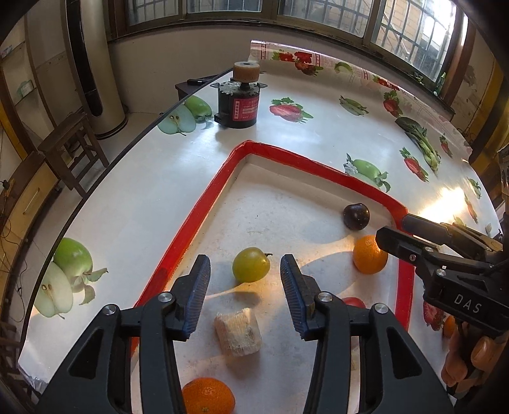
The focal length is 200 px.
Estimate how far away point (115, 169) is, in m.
0.176
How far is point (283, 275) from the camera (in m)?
0.111
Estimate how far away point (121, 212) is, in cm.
16.6
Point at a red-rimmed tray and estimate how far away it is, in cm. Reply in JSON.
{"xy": [198, 216], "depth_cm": 15.2}
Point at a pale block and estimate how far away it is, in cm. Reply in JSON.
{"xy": [237, 333], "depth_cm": 10.3}
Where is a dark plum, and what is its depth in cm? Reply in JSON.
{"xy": [356, 216], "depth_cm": 16.6}
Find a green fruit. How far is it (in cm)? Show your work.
Pixel: (251, 264)
Opposite edges: (232, 265), (270, 265)
Size in pixels = 270 - 232 = 38 px
Physical size ≈ 2.8 cm
Depth = focal length * physical size / size in pixels = 200 * 2.8 / 38 = 14.7 cm
